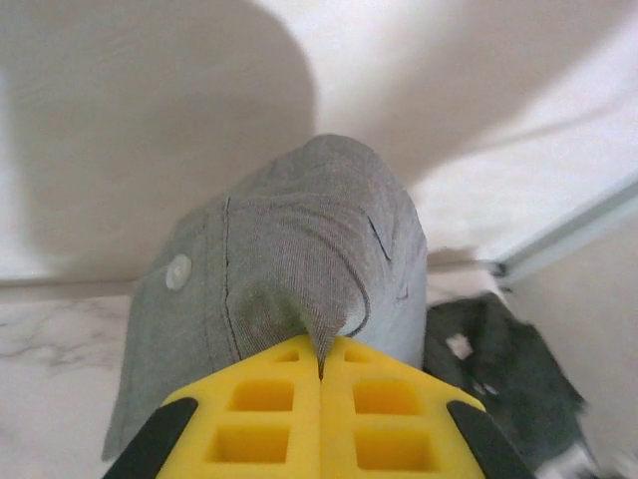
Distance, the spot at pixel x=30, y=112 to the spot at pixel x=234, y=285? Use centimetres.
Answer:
16.9 cm
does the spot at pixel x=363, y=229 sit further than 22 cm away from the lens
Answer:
no
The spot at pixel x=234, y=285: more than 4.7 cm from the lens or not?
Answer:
yes
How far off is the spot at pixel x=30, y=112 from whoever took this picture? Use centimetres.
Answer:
19.4 cm
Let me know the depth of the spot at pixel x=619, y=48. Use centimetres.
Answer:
28.7 cm
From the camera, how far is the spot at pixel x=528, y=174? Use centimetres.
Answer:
43.7 cm
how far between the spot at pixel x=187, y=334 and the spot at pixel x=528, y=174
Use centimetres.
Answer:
43.8 cm
